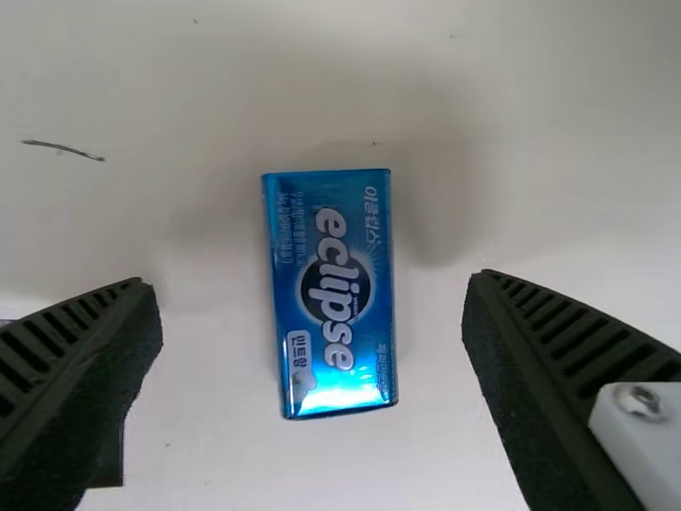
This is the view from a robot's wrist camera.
What's the grasp width for the blue box @ <327, 215>? In centimeters, please. Just the number.
Answer: 3.6
Need to know how long the blue box @ <327, 215> is before moving on. In centimeters, please. Just the number.
Answer: 7.4
